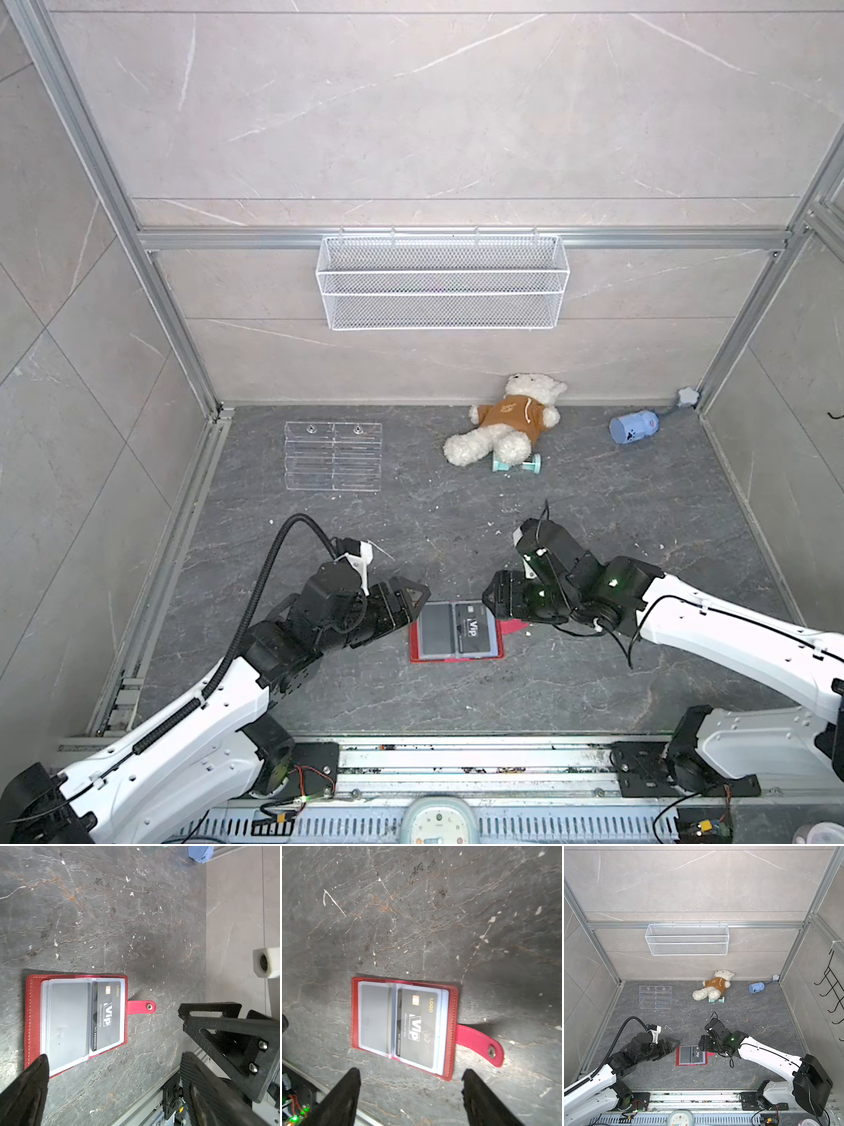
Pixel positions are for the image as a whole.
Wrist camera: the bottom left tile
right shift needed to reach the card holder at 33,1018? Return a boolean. False
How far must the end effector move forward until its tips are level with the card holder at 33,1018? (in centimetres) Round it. 7
